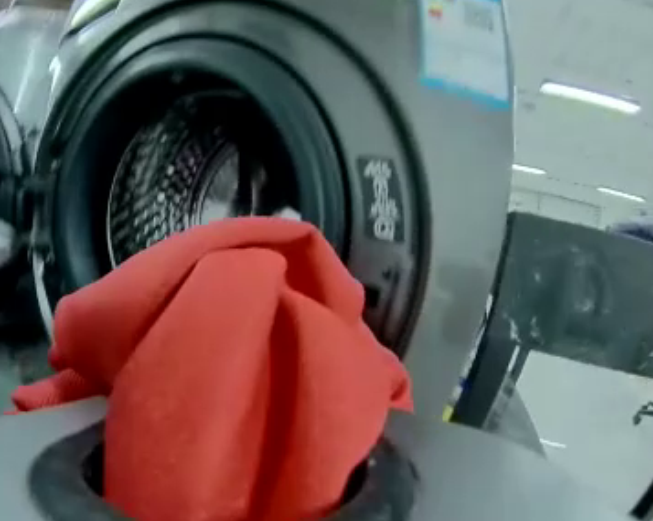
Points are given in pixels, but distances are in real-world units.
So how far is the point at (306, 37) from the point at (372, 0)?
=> Somewhere around 56 millimeters.
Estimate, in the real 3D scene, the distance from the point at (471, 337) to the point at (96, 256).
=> It's about 450 millimeters.
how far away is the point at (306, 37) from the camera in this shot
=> Maybe 175 millimeters.
